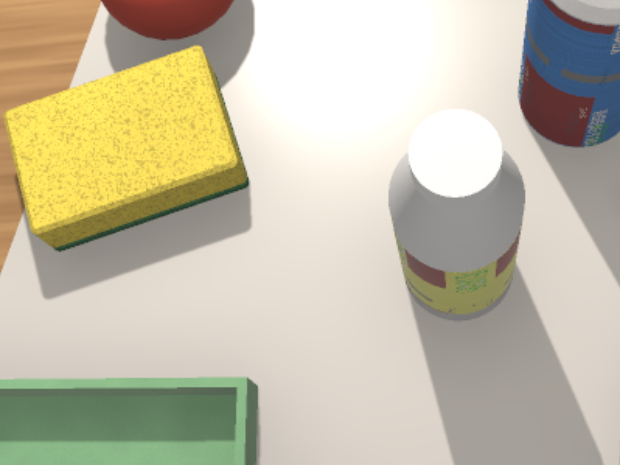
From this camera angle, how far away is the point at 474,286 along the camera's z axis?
0.439 meters

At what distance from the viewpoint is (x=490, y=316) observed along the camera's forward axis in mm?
499

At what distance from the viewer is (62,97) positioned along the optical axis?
20.39 inches

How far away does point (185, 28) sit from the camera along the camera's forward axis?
521 millimetres

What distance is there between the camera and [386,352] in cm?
50.1

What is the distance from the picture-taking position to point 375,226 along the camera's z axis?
0.517 metres
